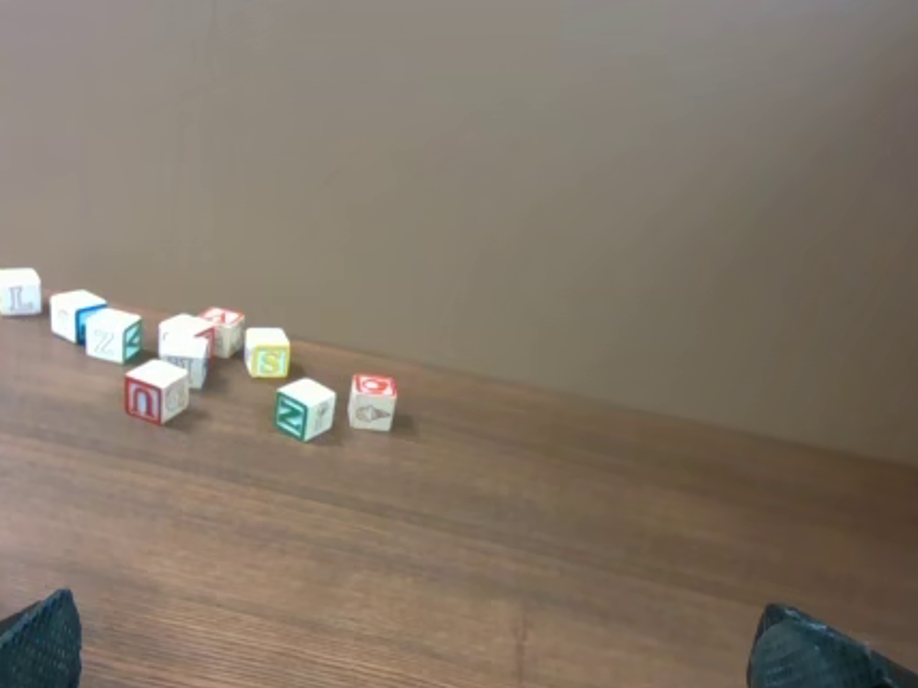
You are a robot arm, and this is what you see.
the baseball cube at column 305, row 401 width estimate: 1.5 in
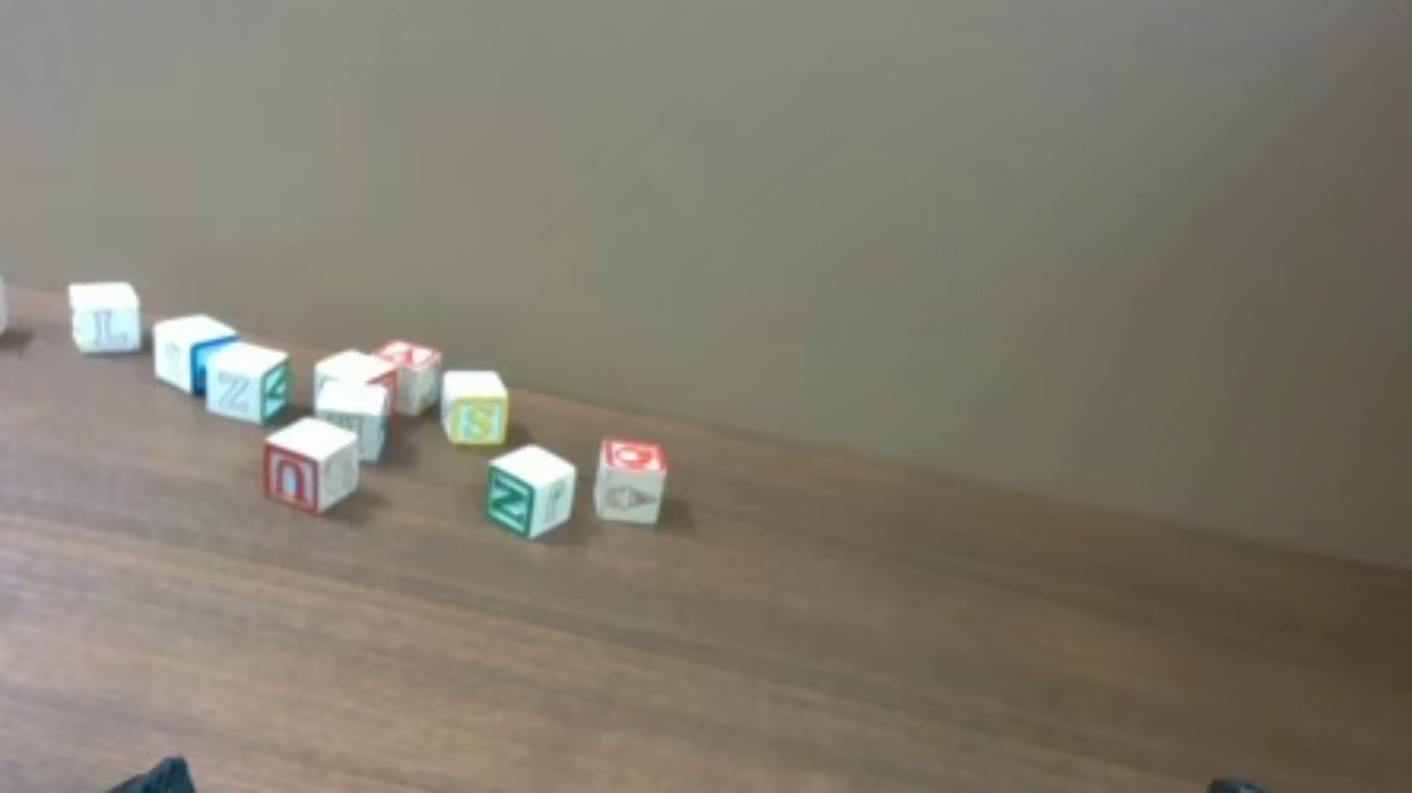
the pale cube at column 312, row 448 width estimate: 1.5 in
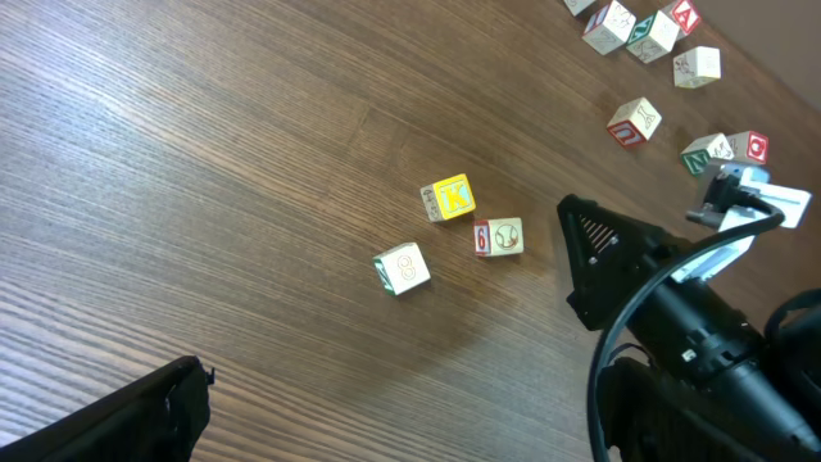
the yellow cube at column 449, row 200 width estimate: 1.5 in
